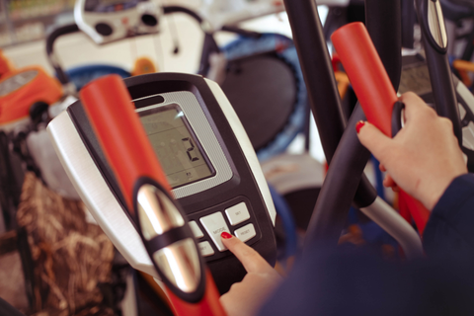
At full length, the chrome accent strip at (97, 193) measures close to 7 inches.
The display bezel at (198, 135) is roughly 3 inches across.
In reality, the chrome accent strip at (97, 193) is 1 inch wide.
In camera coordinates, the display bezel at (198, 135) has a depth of 21 inches.
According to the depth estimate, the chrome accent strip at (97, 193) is 19 inches from the camera.
